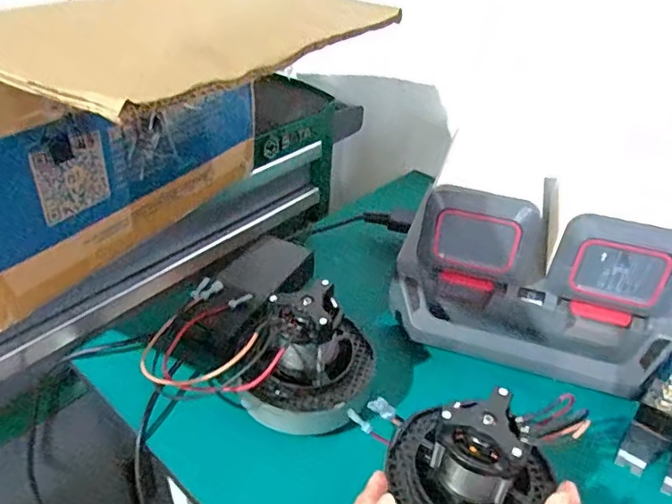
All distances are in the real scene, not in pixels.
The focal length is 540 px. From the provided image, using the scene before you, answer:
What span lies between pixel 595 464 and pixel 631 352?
0.115 metres

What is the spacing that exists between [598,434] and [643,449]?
0.037 metres

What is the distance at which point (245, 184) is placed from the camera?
73.1cm

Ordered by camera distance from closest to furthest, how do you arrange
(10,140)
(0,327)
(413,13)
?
1. (10,140)
2. (0,327)
3. (413,13)

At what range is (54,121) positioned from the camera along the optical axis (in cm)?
36.3

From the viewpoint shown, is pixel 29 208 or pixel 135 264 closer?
pixel 29 208

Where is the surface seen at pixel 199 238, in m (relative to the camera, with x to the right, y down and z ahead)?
(-0.176, -0.018, 0.703)

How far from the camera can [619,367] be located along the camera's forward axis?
50.6 centimetres

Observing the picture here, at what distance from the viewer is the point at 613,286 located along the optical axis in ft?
1.647

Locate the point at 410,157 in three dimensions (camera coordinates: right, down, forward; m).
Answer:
(0.126, -0.159, 0.912)

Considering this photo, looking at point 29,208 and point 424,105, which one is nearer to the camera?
point 29,208

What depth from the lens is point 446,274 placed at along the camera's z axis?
561 millimetres

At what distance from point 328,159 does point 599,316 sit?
465 mm

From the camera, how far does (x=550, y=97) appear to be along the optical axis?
0.869 meters

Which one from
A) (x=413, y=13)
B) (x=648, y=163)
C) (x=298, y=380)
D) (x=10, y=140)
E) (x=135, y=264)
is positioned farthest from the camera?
(x=413, y=13)

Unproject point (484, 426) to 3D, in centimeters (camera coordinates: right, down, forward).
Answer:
(10.2, 12.0, 37.1)

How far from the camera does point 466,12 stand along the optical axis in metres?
1.014

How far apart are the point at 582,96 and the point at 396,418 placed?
2.152ft

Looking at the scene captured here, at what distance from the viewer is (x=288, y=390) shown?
469mm

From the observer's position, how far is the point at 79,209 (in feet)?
1.328

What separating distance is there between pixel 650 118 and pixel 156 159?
78.3 cm

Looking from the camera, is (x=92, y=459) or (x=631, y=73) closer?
(x=92, y=459)

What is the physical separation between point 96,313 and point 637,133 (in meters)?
0.826
